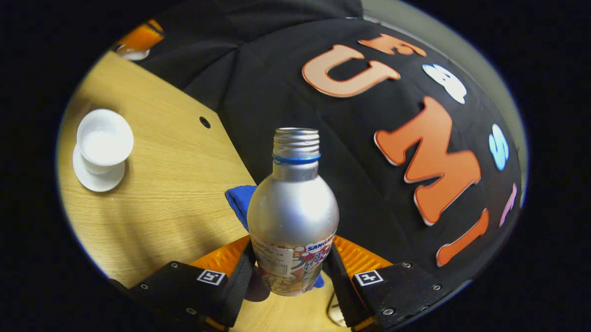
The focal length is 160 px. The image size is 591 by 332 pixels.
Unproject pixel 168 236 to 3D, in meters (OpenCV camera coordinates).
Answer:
(-0.160, 0.100, 0.131)

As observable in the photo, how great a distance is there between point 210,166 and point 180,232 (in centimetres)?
20.9

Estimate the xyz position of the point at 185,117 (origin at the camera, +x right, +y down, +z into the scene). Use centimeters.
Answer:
(-31.4, -16.2, 35.4)

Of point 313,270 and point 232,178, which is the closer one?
point 313,270

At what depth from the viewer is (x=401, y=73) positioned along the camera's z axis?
349 mm

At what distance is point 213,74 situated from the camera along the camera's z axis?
49.6 centimetres

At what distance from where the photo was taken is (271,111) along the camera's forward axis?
0.474 meters

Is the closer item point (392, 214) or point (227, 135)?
point (392, 214)

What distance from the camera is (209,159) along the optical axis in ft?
1.126

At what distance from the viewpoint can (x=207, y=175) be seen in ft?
0.982

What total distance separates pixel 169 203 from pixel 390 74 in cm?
65.8

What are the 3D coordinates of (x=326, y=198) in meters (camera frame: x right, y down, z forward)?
(0.019, 0.022, 0.092)

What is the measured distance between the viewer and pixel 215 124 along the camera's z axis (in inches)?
19.91

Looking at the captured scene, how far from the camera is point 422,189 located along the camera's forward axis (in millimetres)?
302

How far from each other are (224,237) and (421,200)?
0.449 metres

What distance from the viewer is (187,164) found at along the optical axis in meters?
0.262

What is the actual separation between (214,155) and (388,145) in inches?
17.67

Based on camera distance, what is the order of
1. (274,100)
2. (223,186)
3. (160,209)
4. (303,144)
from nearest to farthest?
1. (303,144)
2. (160,209)
3. (223,186)
4. (274,100)

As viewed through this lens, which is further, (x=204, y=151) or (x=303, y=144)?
(x=204, y=151)

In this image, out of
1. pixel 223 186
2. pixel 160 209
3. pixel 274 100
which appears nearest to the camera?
pixel 160 209

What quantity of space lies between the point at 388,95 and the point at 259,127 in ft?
1.373

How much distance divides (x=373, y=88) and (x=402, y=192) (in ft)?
1.108

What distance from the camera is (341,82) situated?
40.2 cm
